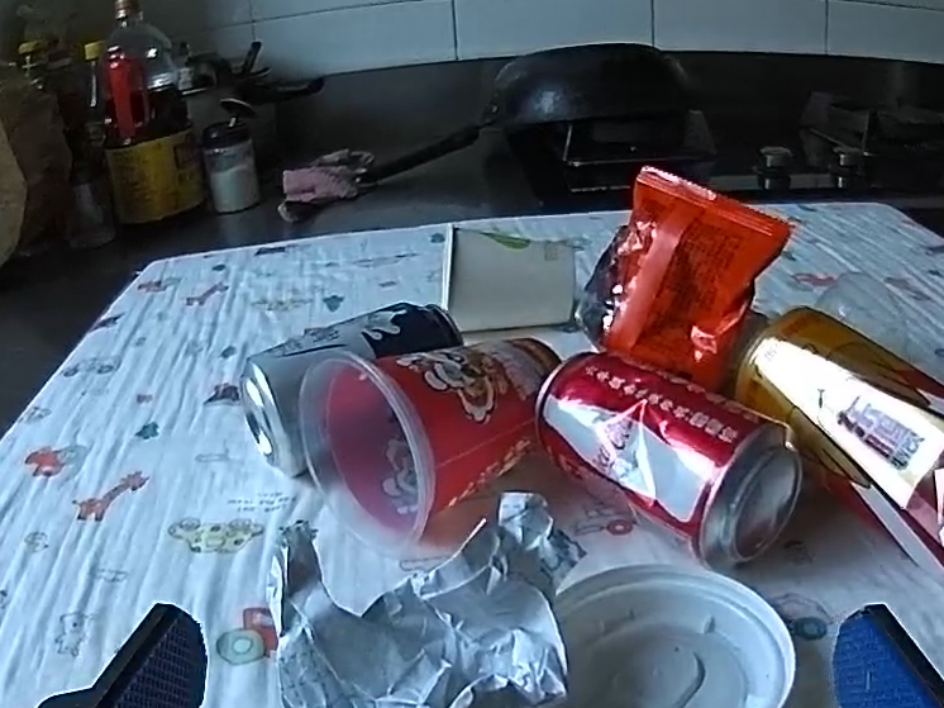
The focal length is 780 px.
Could you tell me the width of the red cola can at pixel <706, 469>? Report lengths in mm. Roughly is fine. Say it as you would aloud.
Answer: Fifty-five millimetres
how long the red cola can at pixel <706, 469> in real life
Report lengths in mm. Roughly is fine. Say it as you would aloud.
Answer: One hundred twenty millimetres
how far between the orange snack bag at pixel <692, 251> and the red cola can at pixel <706, 469>
Report lengths in mm. Roughly is fine. Say it as you would aloud.
Answer: One hundred seventeen millimetres
